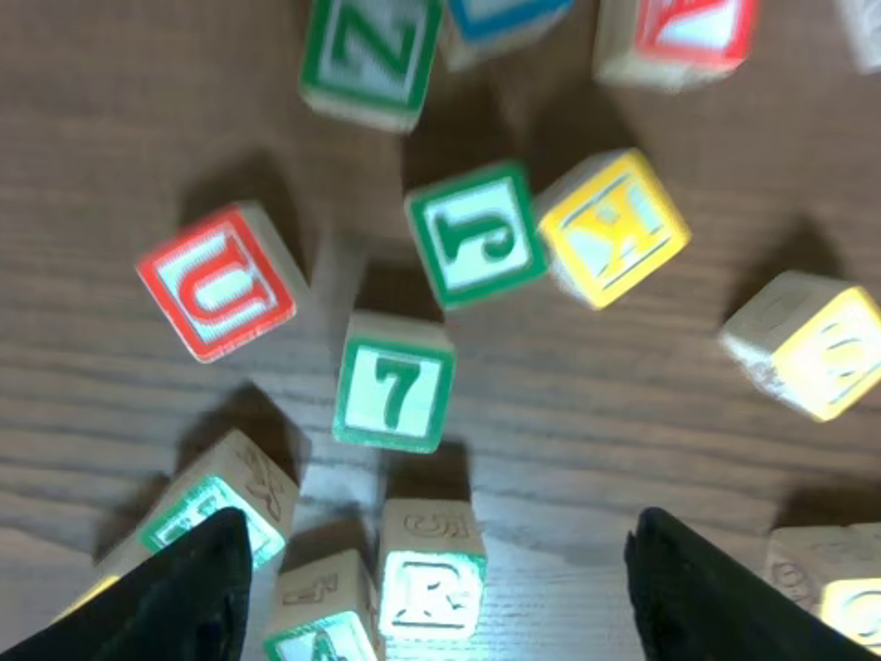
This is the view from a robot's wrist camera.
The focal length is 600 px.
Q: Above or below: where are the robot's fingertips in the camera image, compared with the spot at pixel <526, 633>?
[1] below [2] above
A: [2] above
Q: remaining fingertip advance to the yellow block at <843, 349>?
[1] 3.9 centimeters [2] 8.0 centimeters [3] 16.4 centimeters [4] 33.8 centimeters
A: [2] 8.0 centimeters
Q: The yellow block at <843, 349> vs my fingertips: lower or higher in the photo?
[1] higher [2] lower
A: [1] higher
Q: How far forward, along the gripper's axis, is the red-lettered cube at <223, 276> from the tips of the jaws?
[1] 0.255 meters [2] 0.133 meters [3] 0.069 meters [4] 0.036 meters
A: [3] 0.069 meters
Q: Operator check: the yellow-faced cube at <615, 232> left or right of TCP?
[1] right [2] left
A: [1] right
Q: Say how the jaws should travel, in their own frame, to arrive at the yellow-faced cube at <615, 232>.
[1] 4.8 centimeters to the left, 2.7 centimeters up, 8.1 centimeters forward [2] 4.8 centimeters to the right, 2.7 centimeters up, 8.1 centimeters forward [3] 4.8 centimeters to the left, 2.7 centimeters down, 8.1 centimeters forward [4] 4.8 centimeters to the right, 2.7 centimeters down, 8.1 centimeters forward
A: [2] 4.8 centimeters to the right, 2.7 centimeters up, 8.1 centimeters forward
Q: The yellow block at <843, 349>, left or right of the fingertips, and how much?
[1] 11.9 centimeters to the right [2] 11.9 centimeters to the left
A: [1] 11.9 centimeters to the right
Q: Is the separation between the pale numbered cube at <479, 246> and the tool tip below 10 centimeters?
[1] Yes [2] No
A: [1] Yes
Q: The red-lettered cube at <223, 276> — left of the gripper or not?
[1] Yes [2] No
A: [1] Yes
